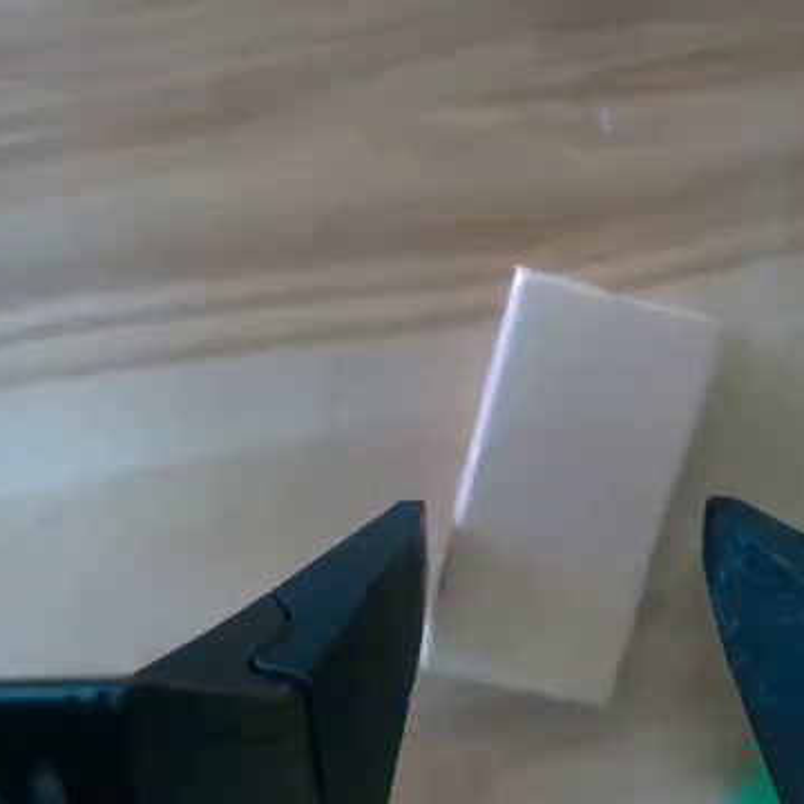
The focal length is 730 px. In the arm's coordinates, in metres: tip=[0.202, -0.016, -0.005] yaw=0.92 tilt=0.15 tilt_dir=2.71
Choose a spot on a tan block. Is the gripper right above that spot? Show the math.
Tan block: at (572, 483)
Spot straight below the gripper: (575, 524)
Offset right in the image ≈ -0.001 m
Offset up in the image ≈ 0.007 m
Image right, in the arm's axes = (cos(yaw), sin(yaw)) = (cos(0.92), sin(0.92)) = (0.606, 0.796)
Image up, in the arm's axes = (-sin(yaw), cos(yaw)) = (-0.796, 0.606)
Move = offset right · image right + offset up · image up = -0.001 · (0.606, 0.796) + 0.007 · (-0.796, 0.606) = (-0.006, 0.003) m
New position = tip + move = (0.202, -0.016) + (-0.006, 0.003) = (0.196, -0.013) m
Length of the move = √((-0.006)² + 0.003²) = 0.007 m
Lined up (within 0.02 m)? 0.007 < 0.02, so yes
